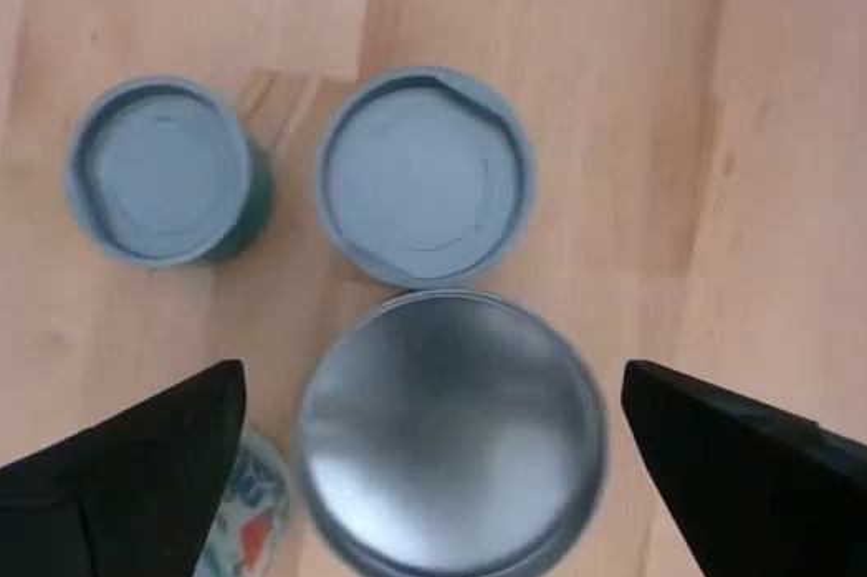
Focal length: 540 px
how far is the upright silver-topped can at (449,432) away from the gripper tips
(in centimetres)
1.2cm away.
